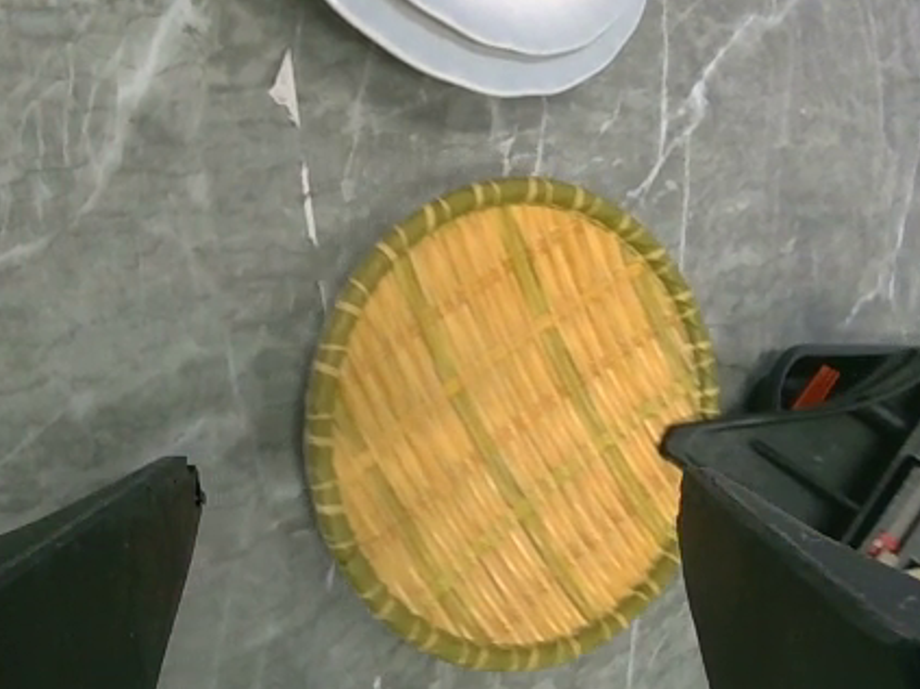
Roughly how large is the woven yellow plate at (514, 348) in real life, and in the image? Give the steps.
True size ≈ 18.0 cm
Edges: (445, 658), (566, 186)
Size in the image = √((566 − 445)² + (658 − 186)²) = 487 px
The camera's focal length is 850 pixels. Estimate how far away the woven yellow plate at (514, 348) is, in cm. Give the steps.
Distance = focal length × true size / size in the image = 850 × 18.0 / 487 = 31.4 cm
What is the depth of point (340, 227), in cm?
29.6
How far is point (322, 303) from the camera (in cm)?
29.0
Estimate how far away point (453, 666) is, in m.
0.316
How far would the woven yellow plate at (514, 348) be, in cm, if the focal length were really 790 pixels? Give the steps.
Distance = focal length × true size / size in the image = 790 × 18.0 / 487 = 29.2 cm
